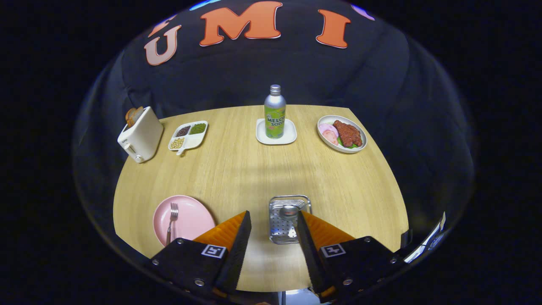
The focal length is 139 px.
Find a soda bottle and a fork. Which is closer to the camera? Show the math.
Soda bottle: pixel (275, 112), depth: about 35.3 cm
Fork: pixel (172, 218), depth: about 26.4 cm
Comparison: 26.4 < 35.3
Closer: fork
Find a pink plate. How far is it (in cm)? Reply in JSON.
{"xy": [192, 218], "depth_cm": 27.6}
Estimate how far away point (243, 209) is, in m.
0.30
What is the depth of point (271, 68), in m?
0.50
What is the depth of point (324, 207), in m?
0.30
